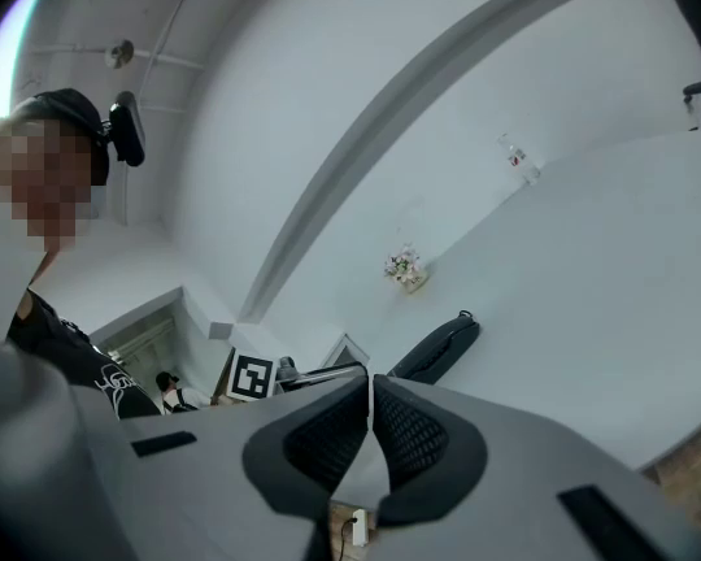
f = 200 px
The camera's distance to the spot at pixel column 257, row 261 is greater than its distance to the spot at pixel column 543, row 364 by 115.5 cm.
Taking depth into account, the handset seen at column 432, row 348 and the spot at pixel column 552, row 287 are 22.0 cm apart.
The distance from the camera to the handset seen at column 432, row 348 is 29.5 cm.
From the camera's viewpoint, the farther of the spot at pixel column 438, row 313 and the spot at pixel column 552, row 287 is the spot at pixel column 438, row 313.
